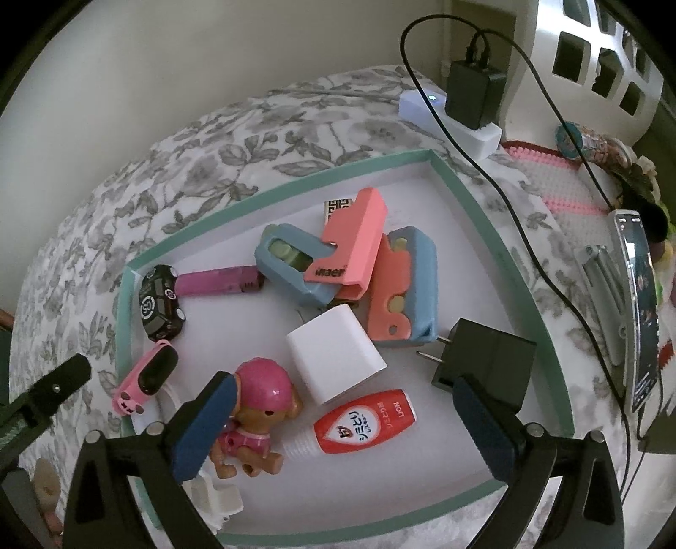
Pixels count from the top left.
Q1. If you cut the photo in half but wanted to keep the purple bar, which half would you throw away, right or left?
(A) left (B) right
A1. (B) right

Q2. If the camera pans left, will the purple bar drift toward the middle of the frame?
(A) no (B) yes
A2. (B) yes

